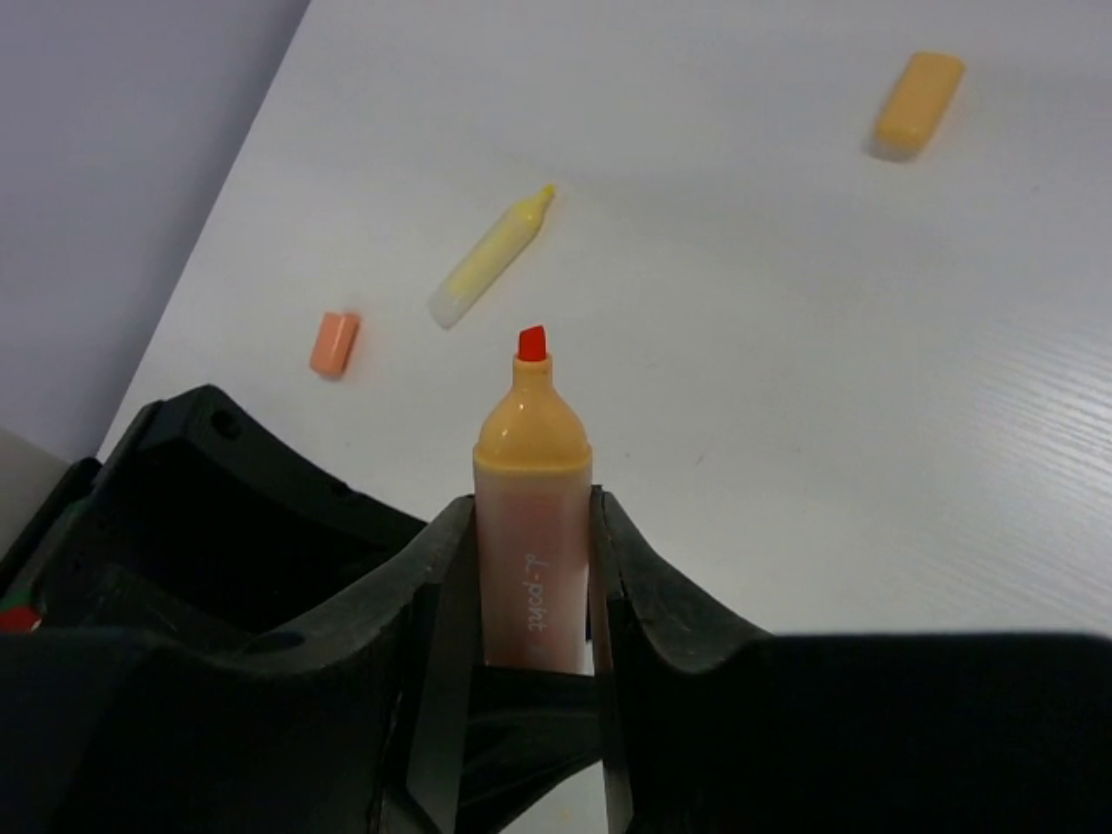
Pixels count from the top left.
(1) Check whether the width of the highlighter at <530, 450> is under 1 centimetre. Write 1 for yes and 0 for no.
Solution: 0
